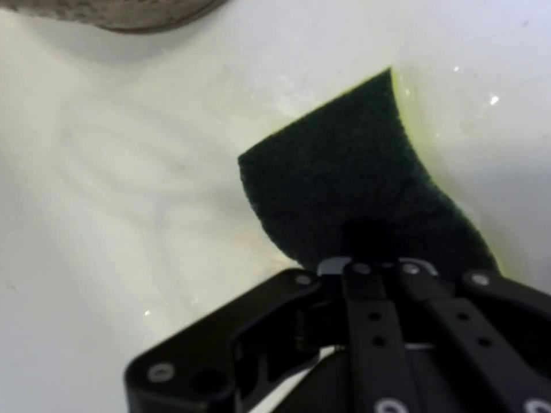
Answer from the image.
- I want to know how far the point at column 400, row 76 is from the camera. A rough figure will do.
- roughly 6 inches
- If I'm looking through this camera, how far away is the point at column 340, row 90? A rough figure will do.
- roughly 7 inches
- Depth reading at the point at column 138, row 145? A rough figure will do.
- roughly 9 inches
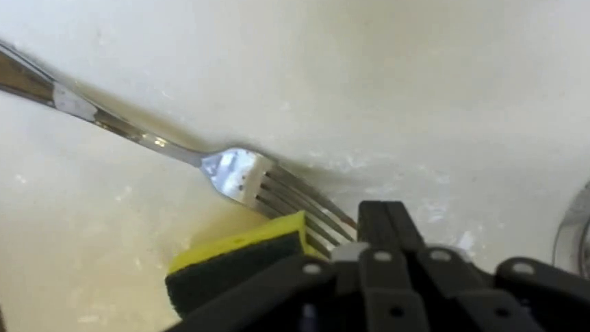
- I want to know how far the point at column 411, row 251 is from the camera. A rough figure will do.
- roughly 5 inches
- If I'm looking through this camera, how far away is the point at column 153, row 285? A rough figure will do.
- roughly 10 inches
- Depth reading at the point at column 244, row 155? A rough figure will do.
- roughly 9 inches
